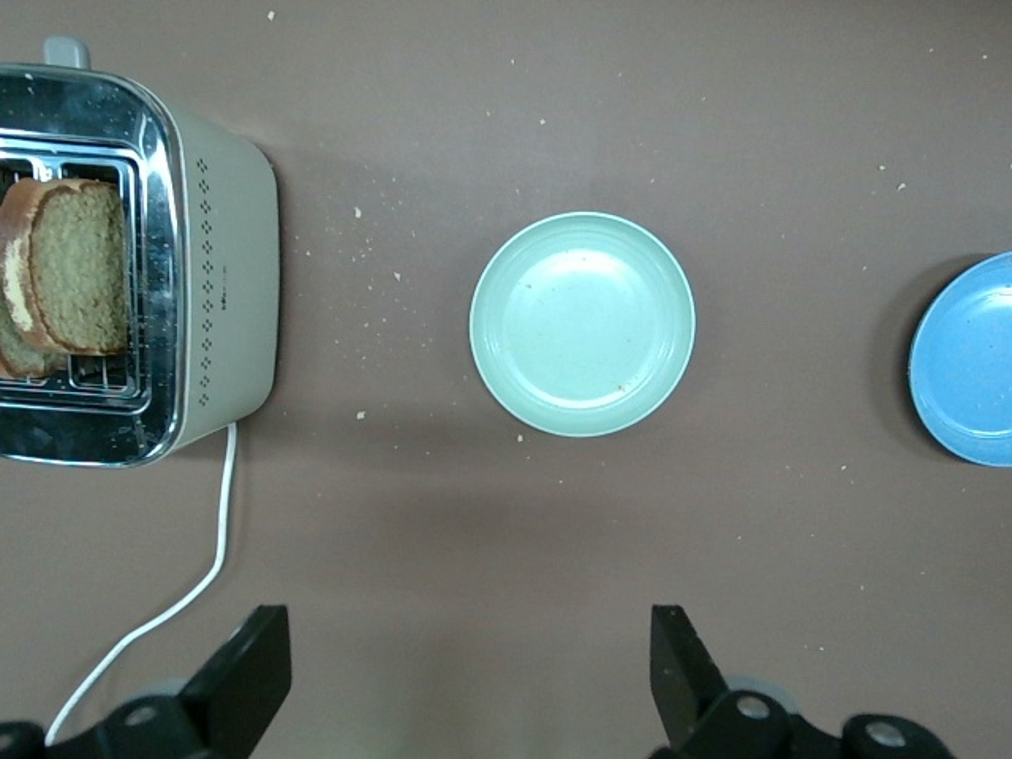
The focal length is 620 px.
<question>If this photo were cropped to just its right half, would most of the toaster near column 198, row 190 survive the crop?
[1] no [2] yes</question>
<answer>[1]</answer>
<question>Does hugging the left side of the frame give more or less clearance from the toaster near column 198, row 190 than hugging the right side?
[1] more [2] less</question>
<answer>[2]</answer>
